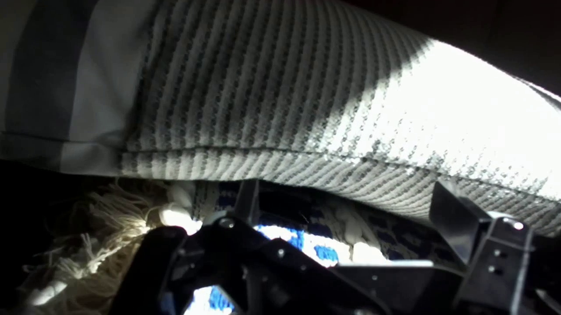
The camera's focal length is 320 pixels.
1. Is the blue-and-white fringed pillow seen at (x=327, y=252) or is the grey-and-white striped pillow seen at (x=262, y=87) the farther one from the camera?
The blue-and-white fringed pillow
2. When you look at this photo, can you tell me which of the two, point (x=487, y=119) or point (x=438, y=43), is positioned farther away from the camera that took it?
Point (x=438, y=43)
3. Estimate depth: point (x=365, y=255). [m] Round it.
0.23 m
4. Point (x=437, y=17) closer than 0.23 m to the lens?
No
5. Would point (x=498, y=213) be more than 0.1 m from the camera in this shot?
Yes
